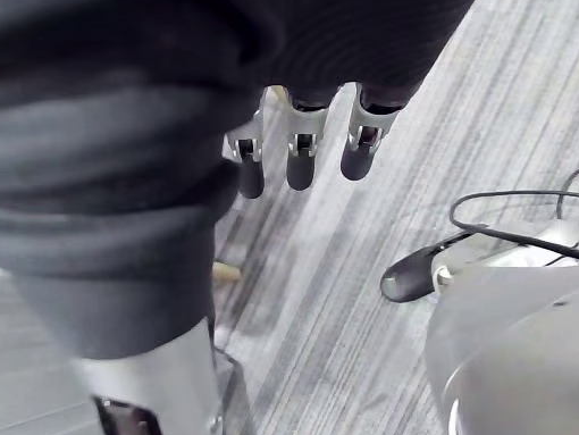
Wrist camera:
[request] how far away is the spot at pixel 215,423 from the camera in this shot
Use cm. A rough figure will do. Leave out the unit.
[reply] 7
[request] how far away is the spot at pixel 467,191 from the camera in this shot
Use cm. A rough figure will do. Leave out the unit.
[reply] 55
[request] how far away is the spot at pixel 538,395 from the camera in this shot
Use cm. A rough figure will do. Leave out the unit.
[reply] 11
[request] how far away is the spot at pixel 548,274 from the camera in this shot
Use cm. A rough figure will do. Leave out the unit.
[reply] 15
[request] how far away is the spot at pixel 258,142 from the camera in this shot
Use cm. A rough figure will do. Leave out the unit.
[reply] 15
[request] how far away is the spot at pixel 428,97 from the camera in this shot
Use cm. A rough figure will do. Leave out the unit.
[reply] 59
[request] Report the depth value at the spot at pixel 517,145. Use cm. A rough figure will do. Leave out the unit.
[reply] 53
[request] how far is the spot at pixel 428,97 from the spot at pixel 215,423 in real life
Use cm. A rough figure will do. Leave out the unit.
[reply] 63
